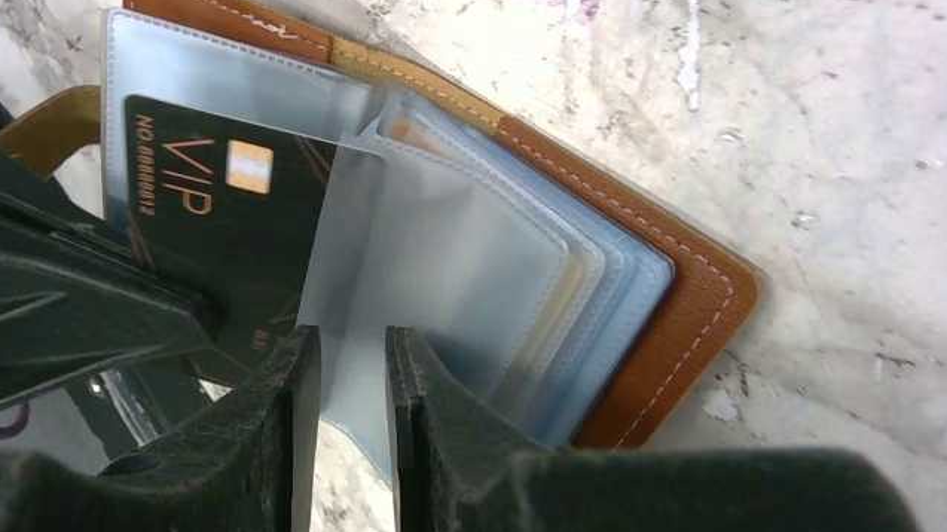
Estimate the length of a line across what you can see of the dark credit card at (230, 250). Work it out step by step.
Physical size ≈ 4.0 cm
Edge pixels: (134, 229), (306, 268)
Size in the image = √((306 − 134)² + (268 − 229)²) = 176 px
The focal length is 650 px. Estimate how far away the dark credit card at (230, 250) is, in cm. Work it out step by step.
Distance from the camera = focal length × physical size / size in the image = 650 × 4.0 / 176 = 14.8 cm
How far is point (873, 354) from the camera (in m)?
0.10
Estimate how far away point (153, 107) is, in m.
0.13
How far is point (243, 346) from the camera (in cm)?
16.6
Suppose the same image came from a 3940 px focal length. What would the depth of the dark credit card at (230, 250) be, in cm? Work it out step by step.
Distance from the camera = focal length × physical size / size in the image = 3940 × 4.0 / 176 = 89.5 cm
